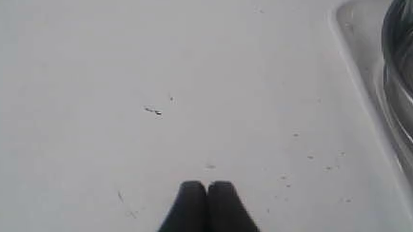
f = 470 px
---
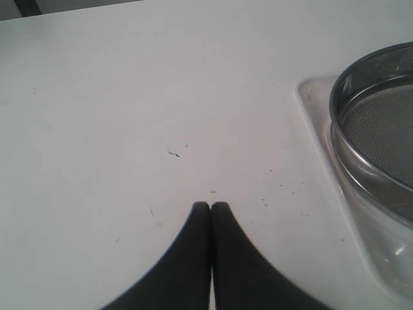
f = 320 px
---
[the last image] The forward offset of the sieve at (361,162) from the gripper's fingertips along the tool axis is 11 cm.
